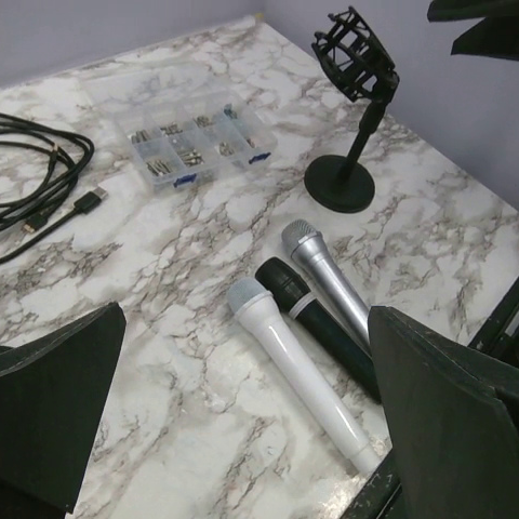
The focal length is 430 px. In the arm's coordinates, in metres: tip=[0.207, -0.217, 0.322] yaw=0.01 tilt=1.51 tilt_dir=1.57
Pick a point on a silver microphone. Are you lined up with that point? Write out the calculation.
Silver microphone: at (303, 242)
Going straight down, the gripper lands at: (192, 477)
Offset right in the picture ≈ 0.105 m
Offset up in the picture ≈ 0.256 m
Picture right, in the arm's axes = (cos(yaw), sin(yaw)) = (cos(0.01), sin(0.01)) = (1.000, 0.010)
Picture up, in the arm's axes = (-sin(yaw), cos(yaw)) = (-0.010, 1.000)
Move = offset right · picture right + offset up · picture up = 0.105 · (1.000, 0.010) + 0.256 · (-0.010, 1.000) = (0.102, 0.257) m
Goal = tip + move = (0.207, -0.217) + (0.102, 0.257) = (0.309, 0.040) m
Length of the move = √(0.102² + 0.257²) = 0.277 m
Lined up (within 0.02 m)? 0.277 ≥ 0.02, so no
